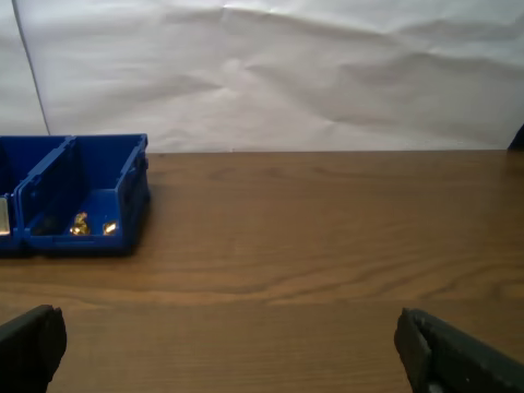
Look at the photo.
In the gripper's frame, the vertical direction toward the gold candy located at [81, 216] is down.
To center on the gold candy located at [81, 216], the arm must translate left.
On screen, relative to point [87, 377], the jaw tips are higher.
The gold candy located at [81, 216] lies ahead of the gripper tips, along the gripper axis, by 28.3 cm.
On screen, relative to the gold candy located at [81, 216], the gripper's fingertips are lower.
